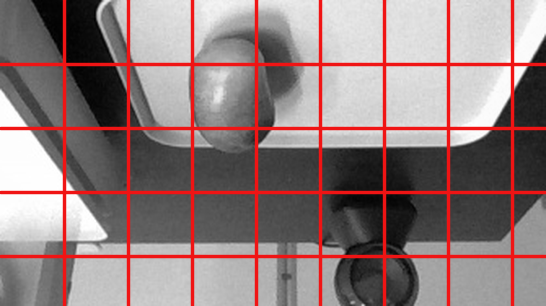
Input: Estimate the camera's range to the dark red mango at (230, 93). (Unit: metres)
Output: 0.449
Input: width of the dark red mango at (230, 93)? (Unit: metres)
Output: 0.057
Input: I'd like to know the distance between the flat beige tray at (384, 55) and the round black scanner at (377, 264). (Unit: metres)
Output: 0.320
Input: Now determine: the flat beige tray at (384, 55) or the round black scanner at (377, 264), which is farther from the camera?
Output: round black scanner
